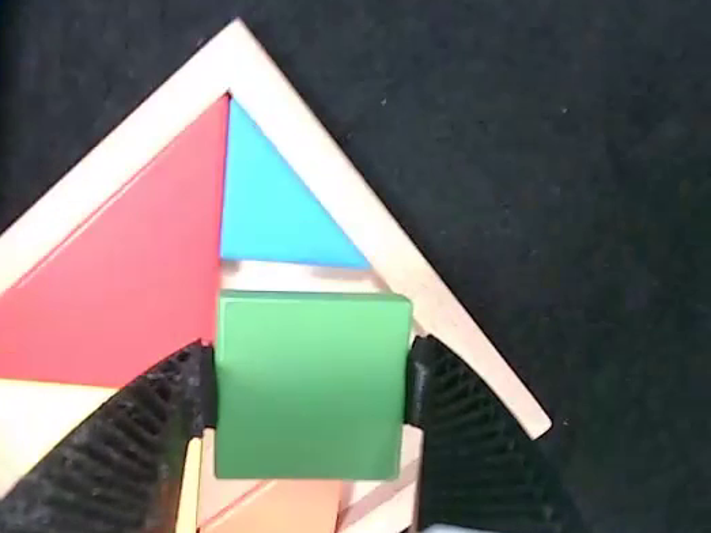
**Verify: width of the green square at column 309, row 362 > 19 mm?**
yep

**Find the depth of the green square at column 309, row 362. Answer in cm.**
about 12.5 cm

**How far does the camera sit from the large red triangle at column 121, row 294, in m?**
about 0.148 m

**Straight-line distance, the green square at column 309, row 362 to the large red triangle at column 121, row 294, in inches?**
about 2.0 in

